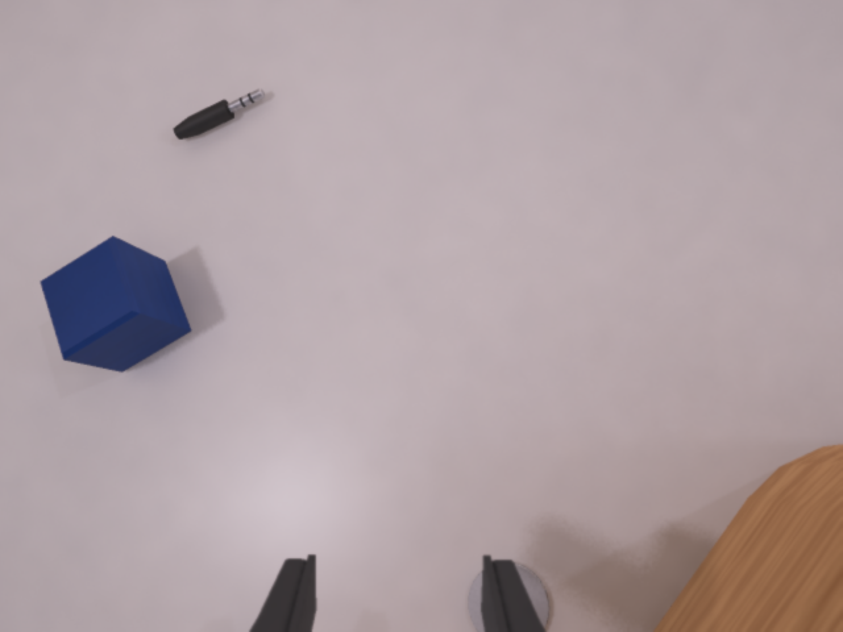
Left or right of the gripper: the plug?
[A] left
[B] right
A

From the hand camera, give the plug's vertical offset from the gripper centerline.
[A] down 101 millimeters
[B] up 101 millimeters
B

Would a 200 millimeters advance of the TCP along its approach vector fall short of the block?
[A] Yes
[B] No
B

